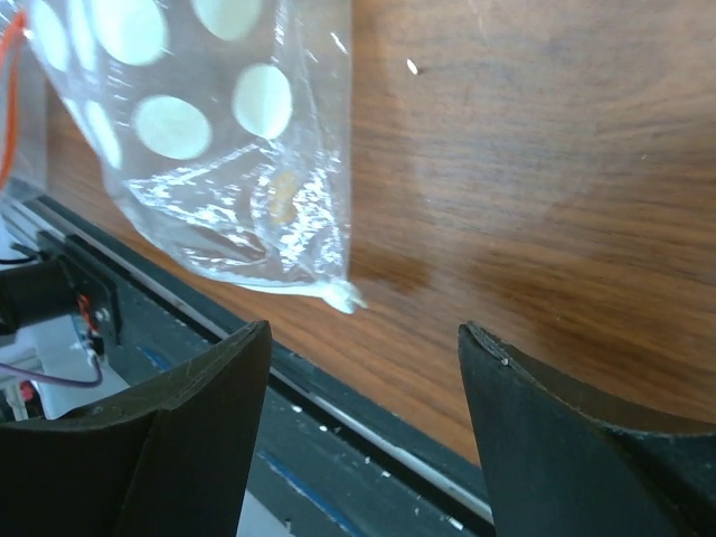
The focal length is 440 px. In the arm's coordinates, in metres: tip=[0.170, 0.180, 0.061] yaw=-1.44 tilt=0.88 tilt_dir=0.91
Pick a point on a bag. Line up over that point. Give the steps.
Bag: at (209, 105)
Spot straight below the gripper: (442, 290)
Offset right in the image ≈ -0.083 m
Offset up in the image ≈ 0.074 m
Image right, in the arm's axes = (cos(yaw), sin(yaw)) = (cos(-1.44), sin(-1.44)) = (0.130, -0.991)
Image up, in the arm's axes = (-sin(yaw), cos(yaw)) = (0.991, 0.130)
Move = offset right × image right + offset up × image up = -0.083 × (0.130, -0.991) + 0.074 × (0.991, 0.130) = (0.063, 0.092) m
New position = tip + move = (0.170, 0.180) + (0.063, 0.092) = (0.233, 0.272) m
Length of the move = √(0.063² + 0.092²) = 0.112 m
Already lined up (within 0.02 m)? 0.112 ≥ 0.02, so no
